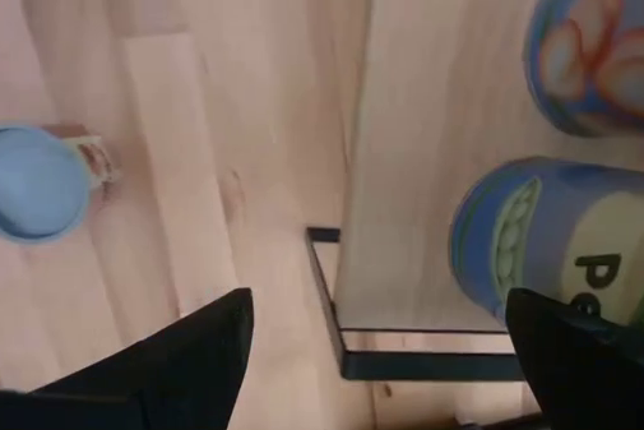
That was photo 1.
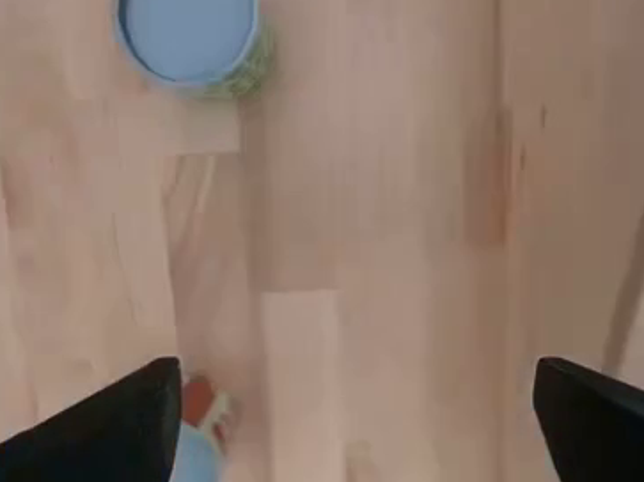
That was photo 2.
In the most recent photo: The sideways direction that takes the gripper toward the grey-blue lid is left.
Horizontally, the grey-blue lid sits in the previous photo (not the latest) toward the left.
